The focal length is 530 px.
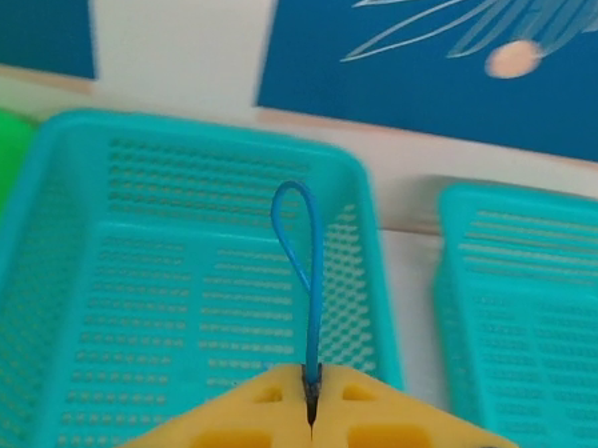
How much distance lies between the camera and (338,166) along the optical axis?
0.446 metres

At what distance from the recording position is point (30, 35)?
37.4 cm

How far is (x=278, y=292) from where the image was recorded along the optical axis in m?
0.469

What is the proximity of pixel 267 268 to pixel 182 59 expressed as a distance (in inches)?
7.73

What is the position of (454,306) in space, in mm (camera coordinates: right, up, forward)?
(115, -60, 389)

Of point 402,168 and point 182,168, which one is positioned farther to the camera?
point 402,168

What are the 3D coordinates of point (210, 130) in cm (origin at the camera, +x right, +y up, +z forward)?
(-7.2, 7.7, 42.6)

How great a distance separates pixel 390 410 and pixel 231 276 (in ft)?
1.311

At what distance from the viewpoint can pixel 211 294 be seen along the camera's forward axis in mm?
454

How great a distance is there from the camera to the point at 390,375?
0.337m

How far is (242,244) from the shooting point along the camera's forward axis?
49.0cm

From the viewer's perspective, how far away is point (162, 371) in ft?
1.332

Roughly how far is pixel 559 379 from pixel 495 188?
18.5cm

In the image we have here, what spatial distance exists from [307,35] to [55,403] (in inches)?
12.50

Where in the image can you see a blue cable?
[296,239]

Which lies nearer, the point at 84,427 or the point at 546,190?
the point at 84,427

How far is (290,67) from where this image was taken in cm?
39.9

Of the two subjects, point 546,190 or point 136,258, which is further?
point 546,190
